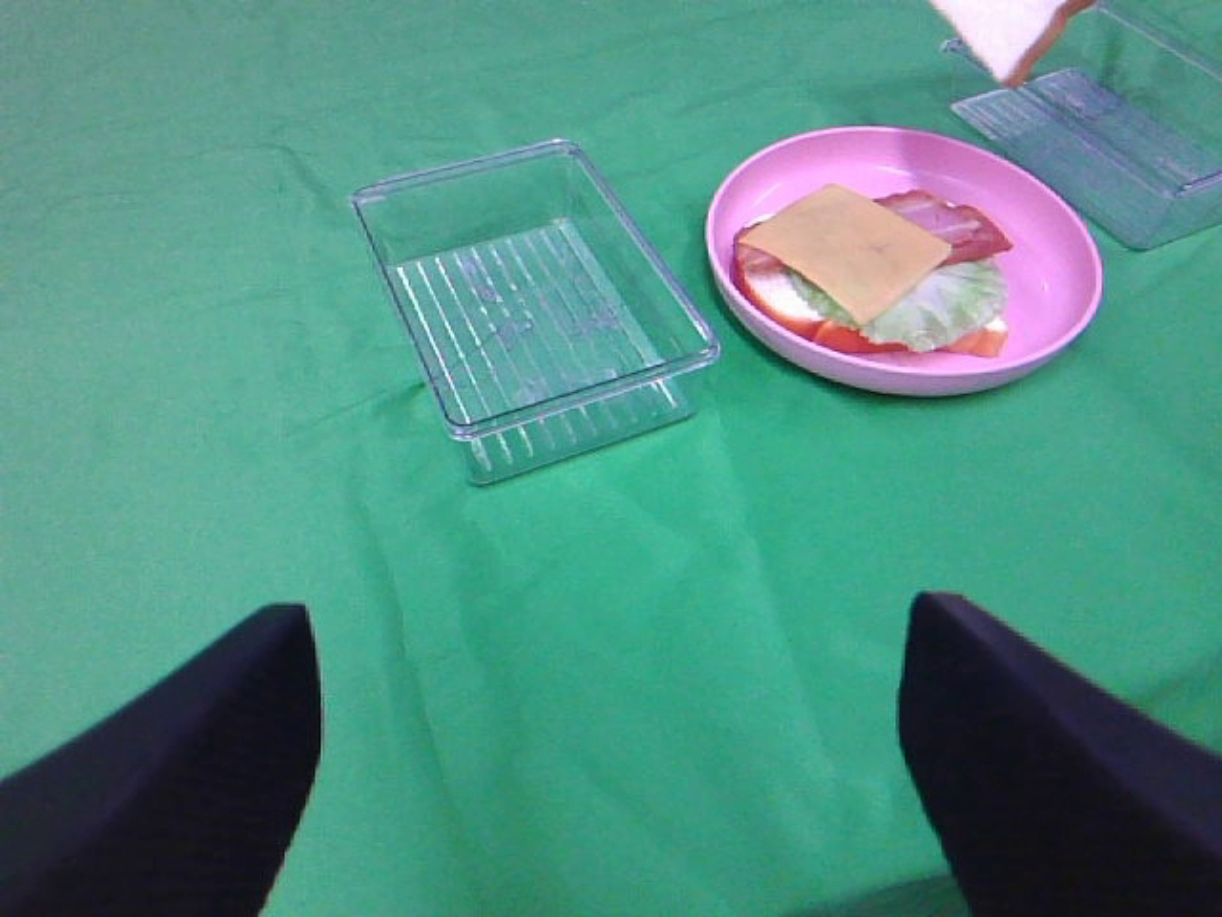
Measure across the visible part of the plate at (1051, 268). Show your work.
Actual size: about 20.6 cm
Opposite edges: (708, 222), (1099, 301)
Size in the image = sqrt((1099 - 708)^2 + (301 - 222)^2) = 399 px
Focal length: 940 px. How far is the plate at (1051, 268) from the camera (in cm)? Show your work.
Distance = focal length * actual size / size in the image = 940 * 20.6 / 399 = 48.5 cm
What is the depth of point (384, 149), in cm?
62.4
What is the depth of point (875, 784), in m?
0.356
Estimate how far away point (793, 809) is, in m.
0.350
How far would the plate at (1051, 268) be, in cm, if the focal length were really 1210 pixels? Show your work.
Distance = focal length * actual size / size in the image = 1210 * 20.6 / 399 = 62.5 cm
